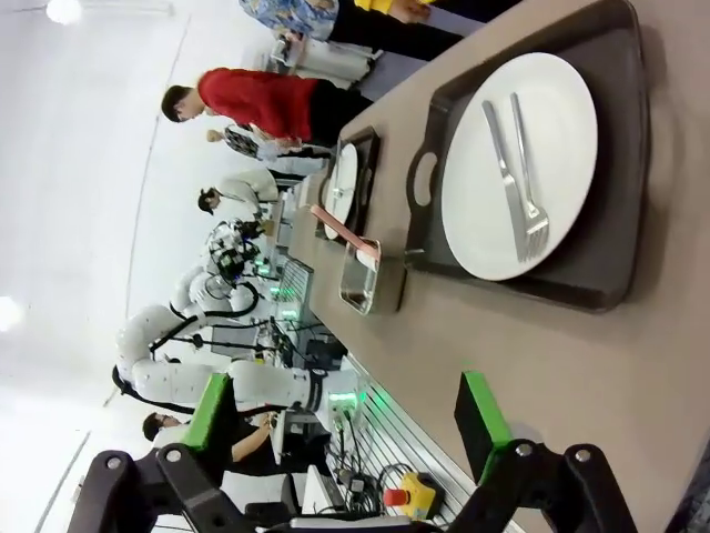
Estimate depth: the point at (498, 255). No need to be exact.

43 centimeters

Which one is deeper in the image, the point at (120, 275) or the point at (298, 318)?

The point at (120, 275)

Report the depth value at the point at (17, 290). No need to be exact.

350 centimeters

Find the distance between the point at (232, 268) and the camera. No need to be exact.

131 centimeters

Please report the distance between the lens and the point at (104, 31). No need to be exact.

341 centimeters

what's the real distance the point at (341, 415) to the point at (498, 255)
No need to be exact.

82 centimeters

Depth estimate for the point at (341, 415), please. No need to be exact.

111 centimeters

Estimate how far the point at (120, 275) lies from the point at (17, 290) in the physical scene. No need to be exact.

140 centimeters

